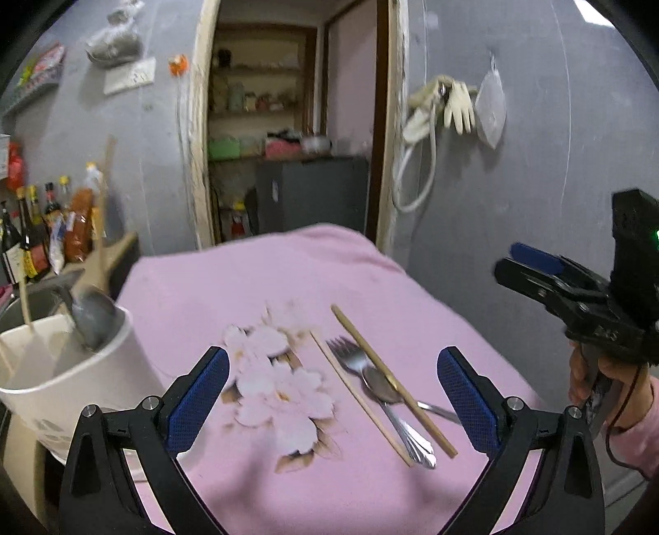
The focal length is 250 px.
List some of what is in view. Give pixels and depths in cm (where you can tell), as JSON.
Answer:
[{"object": "spoon", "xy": [380, 389], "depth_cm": 22.0}, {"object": "pink cloth", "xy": [288, 280], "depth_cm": 38.5}, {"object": "fork", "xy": [350, 358], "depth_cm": 25.7}, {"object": "white utensil holder", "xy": [74, 387]}]

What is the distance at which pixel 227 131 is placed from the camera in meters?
1.625

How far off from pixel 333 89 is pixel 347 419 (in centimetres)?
194.6

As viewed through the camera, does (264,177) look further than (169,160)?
Yes

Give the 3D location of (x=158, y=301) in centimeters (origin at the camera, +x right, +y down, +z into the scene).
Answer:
(-25.8, 3.6, 31.4)

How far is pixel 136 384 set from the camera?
0.332 feet

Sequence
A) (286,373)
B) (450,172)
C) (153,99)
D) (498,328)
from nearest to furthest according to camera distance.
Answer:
1. (286,373)
2. (153,99)
3. (498,328)
4. (450,172)

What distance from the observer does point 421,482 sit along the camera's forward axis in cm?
13.6

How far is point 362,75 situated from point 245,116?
1.003 meters

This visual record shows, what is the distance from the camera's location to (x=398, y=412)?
7.81 inches

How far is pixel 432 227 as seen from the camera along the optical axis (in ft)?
3.111

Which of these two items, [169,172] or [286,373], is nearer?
[286,373]

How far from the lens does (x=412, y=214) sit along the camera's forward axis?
102.0 cm

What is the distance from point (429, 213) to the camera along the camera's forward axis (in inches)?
37.34

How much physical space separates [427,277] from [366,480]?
3.220 feet

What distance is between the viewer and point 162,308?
0.302 m

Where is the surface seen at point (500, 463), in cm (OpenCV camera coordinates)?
(4.3, 4.7, 3.9)

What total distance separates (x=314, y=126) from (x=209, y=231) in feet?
4.881
